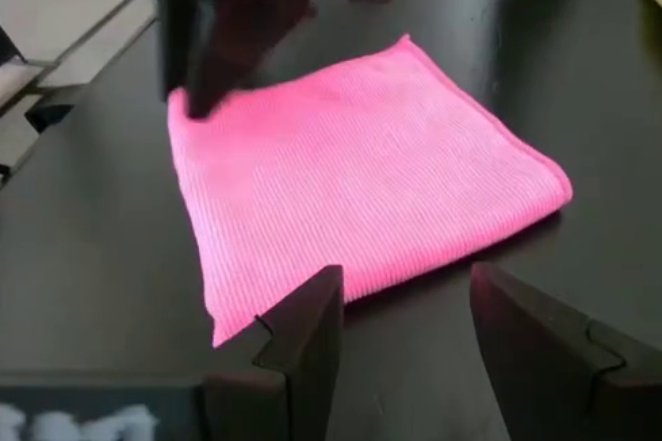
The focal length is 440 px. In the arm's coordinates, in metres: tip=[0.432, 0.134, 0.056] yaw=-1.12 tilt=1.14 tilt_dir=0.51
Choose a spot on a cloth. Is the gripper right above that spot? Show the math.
Cloth: pixel (351, 168)
Spot straight below the gripper: (417, 381)
Gap right in the picture ≈ -0.025 m
Gap up in the picture ≈ 0.105 m
Picture right, in the arm's axes = (cos(yaw), sin(yaw)) = (cos(-1.12), sin(-1.12)) = (0.436, -0.900)
Picture up, in the arm's axes = (-sin(yaw), cos(yaw)) = (0.900, 0.436)
Move = gap right × picture right + gap up × picture up = -0.025 × (0.436, -0.900) + 0.105 × (0.900, 0.436) = (0.084, 0.068) m
New position = tip + move = (0.432, 0.134) + (0.084, 0.068) = (0.516, 0.202) m
Length of the move = √(0.084² + 0.068²) = 0.108 m
Lined up (within 0.02 m)? 0.108 ≥ 0.02, so no
